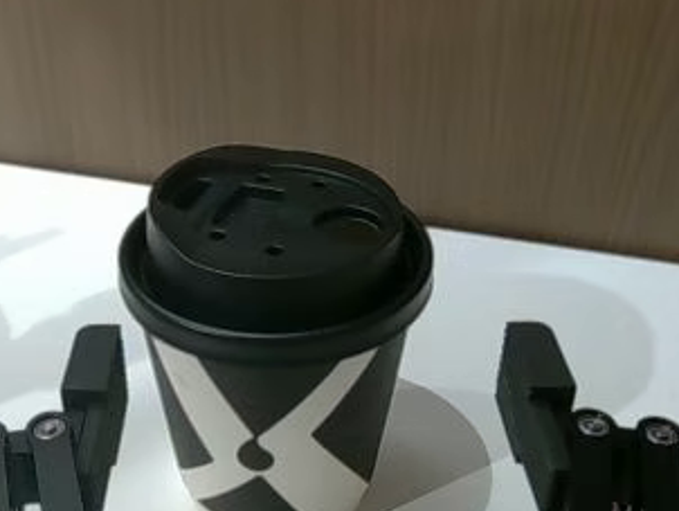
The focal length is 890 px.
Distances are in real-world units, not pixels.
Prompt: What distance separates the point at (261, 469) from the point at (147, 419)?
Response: 3.7 in

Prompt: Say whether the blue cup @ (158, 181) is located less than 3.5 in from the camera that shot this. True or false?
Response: not in frame

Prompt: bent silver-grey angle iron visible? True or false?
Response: false

